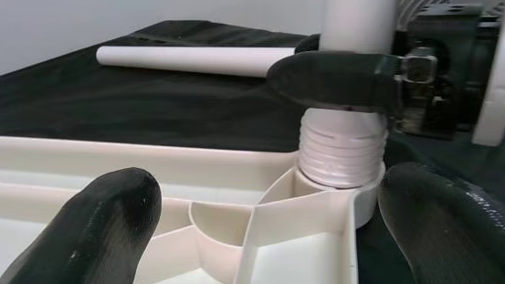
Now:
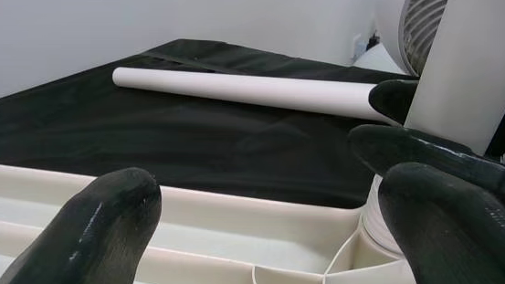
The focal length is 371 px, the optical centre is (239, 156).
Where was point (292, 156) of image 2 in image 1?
[263, 119]
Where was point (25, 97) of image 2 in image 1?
[13, 78]
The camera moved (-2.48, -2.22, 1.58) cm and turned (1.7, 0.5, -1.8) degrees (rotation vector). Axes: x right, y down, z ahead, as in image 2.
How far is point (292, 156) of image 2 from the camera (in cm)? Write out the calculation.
In image 1: (263, 119)
Lens distortion: small
With the camera's turn undone = (263, 119) rotated by (-1.7, -0.5, 1.8) degrees = (261, 131)
Parallax in x = 261 - 292 = -31 px
Pixels from centre = 261 - 239 = 22 px
Depth = (focal length × move right - pixels from centre × move ahead) / parallax = (371 × (-2.48) - 22 × 1.58) / (-31) = (-920.08 - 34.76) / (-31) = -954.84 / (-31) = 30.8 cm
